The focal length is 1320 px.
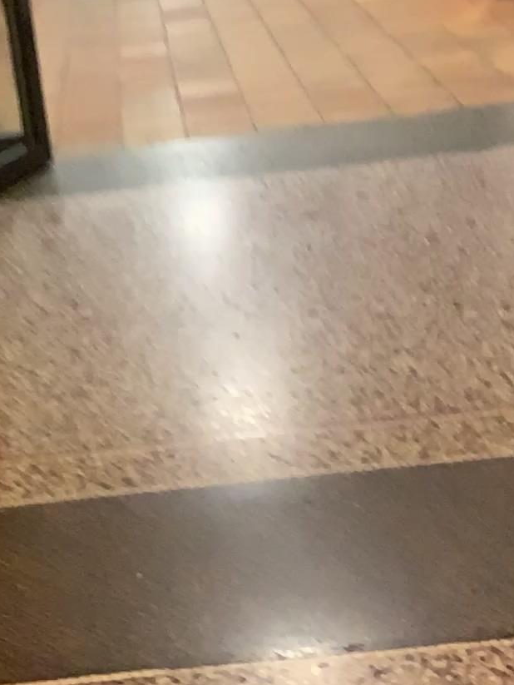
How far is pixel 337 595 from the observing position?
2.18 meters

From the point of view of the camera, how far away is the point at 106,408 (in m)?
2.85

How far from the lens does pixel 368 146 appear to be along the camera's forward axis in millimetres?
4417

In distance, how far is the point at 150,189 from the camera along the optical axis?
13.7 ft

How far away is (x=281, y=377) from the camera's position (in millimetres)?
2934

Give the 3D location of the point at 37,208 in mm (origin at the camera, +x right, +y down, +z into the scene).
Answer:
(-686, -420, 4103)

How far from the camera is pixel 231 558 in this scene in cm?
229

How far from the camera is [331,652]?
80.7 inches

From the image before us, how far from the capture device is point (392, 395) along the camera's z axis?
2.81m

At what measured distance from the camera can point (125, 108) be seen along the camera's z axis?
4.97 m
